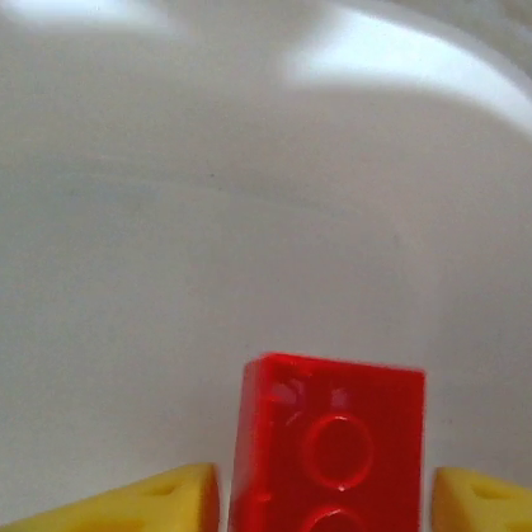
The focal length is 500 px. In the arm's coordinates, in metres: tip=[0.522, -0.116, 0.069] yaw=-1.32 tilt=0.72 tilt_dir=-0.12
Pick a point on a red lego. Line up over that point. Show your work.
Red lego: at (330, 470)
Spot straight below the gripper: (326, 491)
Gap right in the picture ≈ -0.005 m
Gap up in the picture ≈ 0.005 m
Picture right, in the arm's axes = (cos(yaw), sin(yaw)) = (cos(-1.32), sin(-1.32)) = (0.248, -0.969)
Picture up, in the arm's axes = (-sin(yaw), cos(yaw)) = (0.969, 0.248)
Move = gap right × picture right + gap up × picture up = -0.005 × (0.248, -0.969) + 0.005 × (0.969, 0.248) = (0.004, 0.006) m
Target = tip + move = (0.522, -0.116) + (0.004, 0.006) = (0.526, -0.110) m
Length of the move = √(0.004² + 0.006²) = 0.007 m
Lined up before the move (within 0.02 m)? 0.007 < 0.02, so yes
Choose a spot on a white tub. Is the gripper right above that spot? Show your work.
White tub: at (306, 216)
Spot straight below the gripper: (326, 491)
Gap right in the picture ≈ 0.007 m (measured in the arm's xy plane; from this camera angle, the point appears left of the landing spot)
Gap up in the picture ≈ 0.071 m
Picture right, in the arm's axes = (cos(yaw), sin(yaw)) = (cos(-1.32), sin(-1.32)) = (0.248, -0.969)
Picture up, in the arm's axes = (-sin(yaw), cos(yaw)) = (0.969, 0.248)
Move = gap right × picture right + gap up × picture up = 0.007 × (0.248, -0.969) + 0.071 × (0.969, 0.248) = (0.071, 0.011) m
Target = tip + move = (0.522, -0.116) + (0.071, 0.011) = (0.593, -0.105) m
Length of the move = √(0.071² + 0.011²) = 0.072 m
Lined up (within 0.02 m)? 0.072 ≥ 0.02, so no
